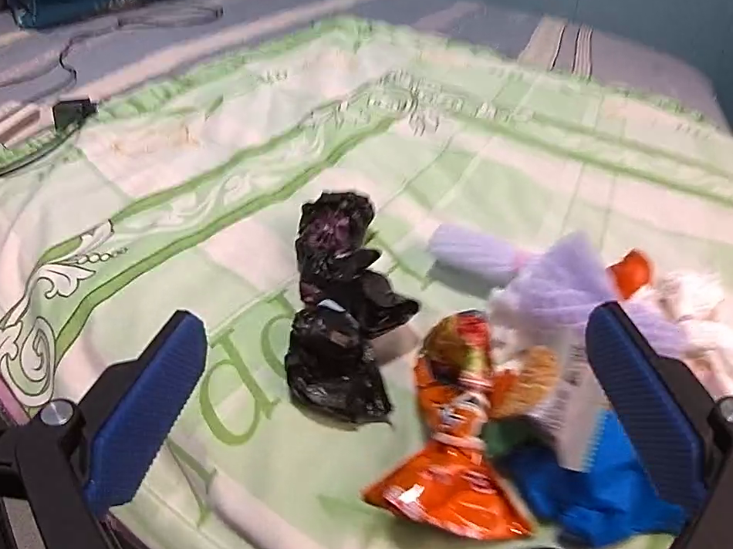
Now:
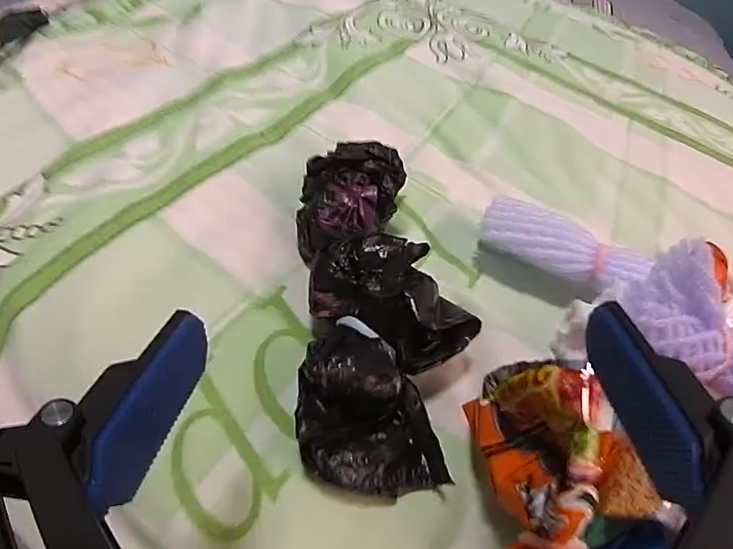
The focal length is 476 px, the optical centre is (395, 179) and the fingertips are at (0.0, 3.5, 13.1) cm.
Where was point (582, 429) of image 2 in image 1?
[467, 350]
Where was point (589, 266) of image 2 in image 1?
[510, 267]
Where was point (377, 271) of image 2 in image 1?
[342, 267]
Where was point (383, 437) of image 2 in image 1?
[347, 379]
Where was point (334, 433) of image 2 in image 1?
[312, 373]
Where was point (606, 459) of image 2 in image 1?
[497, 381]
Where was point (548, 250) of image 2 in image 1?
[480, 258]
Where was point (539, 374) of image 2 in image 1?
[446, 323]
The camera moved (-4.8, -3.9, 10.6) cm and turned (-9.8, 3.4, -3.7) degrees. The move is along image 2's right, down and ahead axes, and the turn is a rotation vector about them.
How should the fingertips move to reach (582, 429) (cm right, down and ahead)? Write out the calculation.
In image 1: (467, 350)
Lens distortion: too large to triangulate
Depth by eye ~ 14.6 cm
Right of the camera ~ 6.8 cm
Down from the camera ~ 9.1 cm
From the fingertips = (right, down, depth) - fingertips = (6.8, 9.1, 14.6) - (0.0, 3.5, 13.1) = (6.8, 5.6, 1.5) cm
Would closing now pinch that exact spot? no
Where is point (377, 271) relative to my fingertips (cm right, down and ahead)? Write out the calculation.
In image 1: (342, 267)
Lens distortion: small
Without the rotation = (342, 267) rotated by (9.8, -3.4, 3.7) degrees = (311, 181)
Disparity in y = 181 - 271 = -90 px
Pixels from centre = 181 - 179 = 2 px
Depth = (focal length * move down - pixels from centre * move ahead) / disparity = (476 * (-3.9) - 2 * 10.6) / (-90) = (-1856.4 - 21.2) / (-90) = -1877.6 / (-90) = 20.9 cm
Right of the camera = (x - centre x) * depth / focal length = (377 - 395) * 20.9 / 476 = -0.8 cm
Down from the camera = (y - centre y) * depth / focal length = (271 - 179) * 20.9 / 476 = 4.0 cm
From the fingertips = (right, down, depth) - fingertips = (-0.8, 4.0, 20.9) - (0.0, 3.5, 13.1) = (-0.8, 0.5, 7.8) cm
Would closing now pinch that exact spot? no
